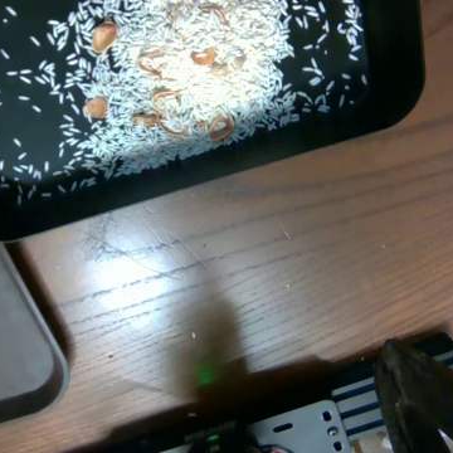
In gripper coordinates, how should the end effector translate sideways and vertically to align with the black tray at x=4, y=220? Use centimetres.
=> It's 10.8 centimetres left and 3.6 centimetres down.
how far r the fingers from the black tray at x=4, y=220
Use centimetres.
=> 20.4 centimetres from the fingertips.
